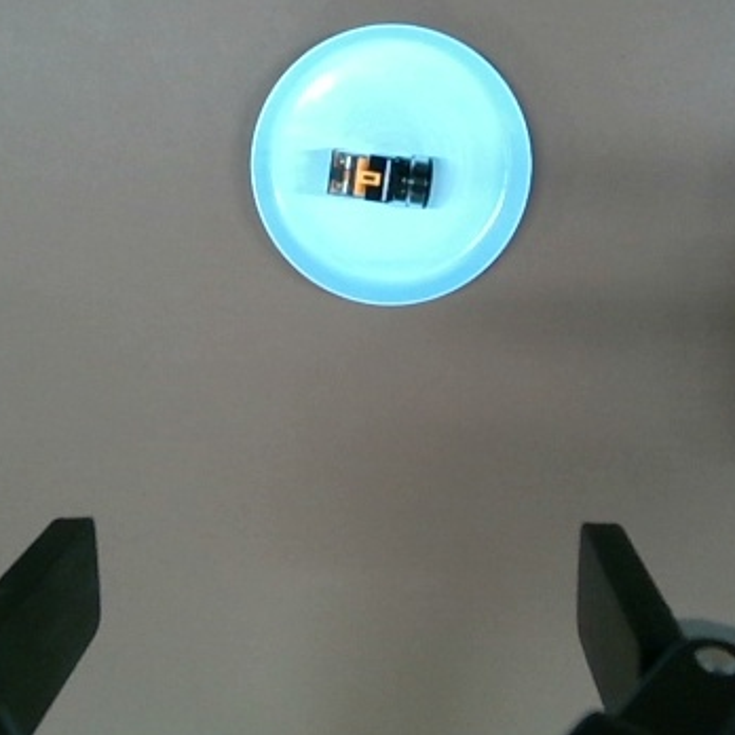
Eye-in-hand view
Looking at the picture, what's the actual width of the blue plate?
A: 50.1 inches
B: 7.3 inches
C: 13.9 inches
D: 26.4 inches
B: 7.3 inches
